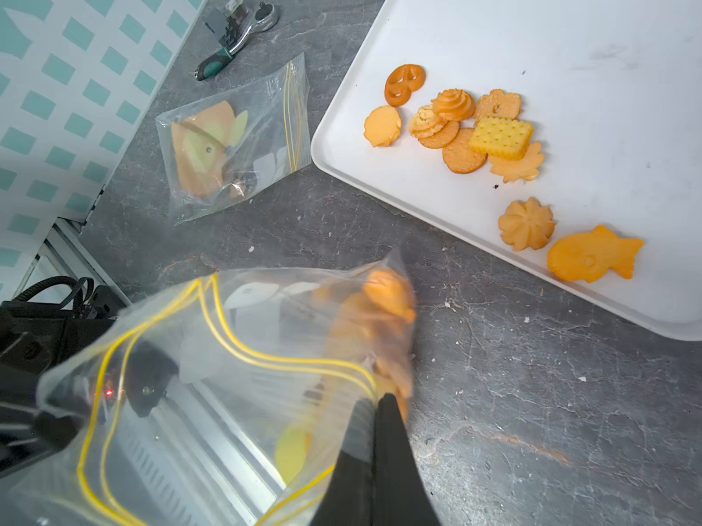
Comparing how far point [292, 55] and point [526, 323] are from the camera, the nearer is point [526, 323].
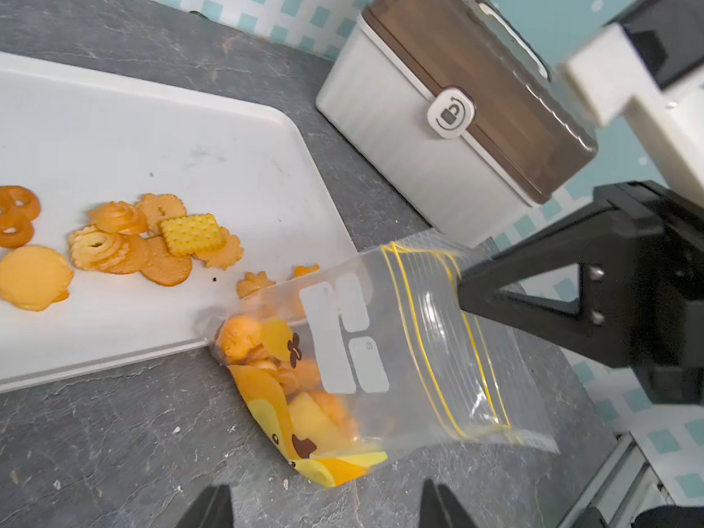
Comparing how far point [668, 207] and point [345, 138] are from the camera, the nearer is point [668, 207].
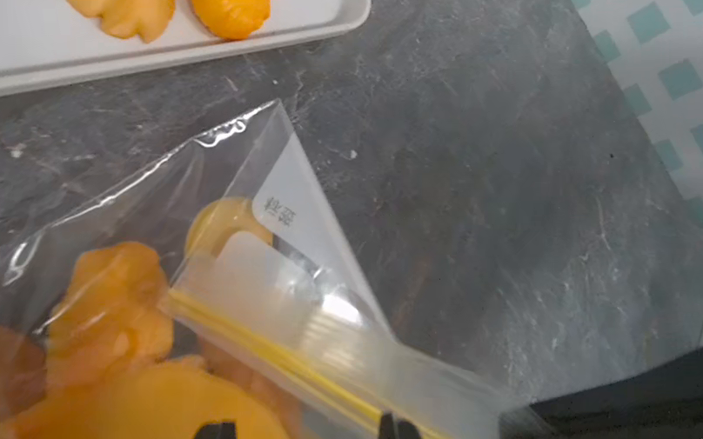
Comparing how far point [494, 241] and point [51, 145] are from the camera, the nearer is point [51, 145].
